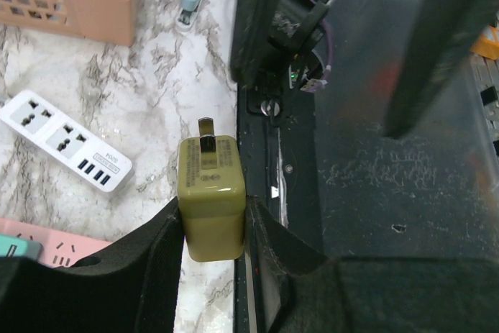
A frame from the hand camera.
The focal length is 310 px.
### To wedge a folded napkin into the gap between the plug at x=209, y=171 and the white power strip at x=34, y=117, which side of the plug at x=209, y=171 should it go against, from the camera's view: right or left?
left

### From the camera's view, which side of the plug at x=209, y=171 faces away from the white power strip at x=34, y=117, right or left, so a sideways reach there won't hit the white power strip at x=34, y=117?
right

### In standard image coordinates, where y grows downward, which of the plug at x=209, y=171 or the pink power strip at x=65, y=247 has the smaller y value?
the plug

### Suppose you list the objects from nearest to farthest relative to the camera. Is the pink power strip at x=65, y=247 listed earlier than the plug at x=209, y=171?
no

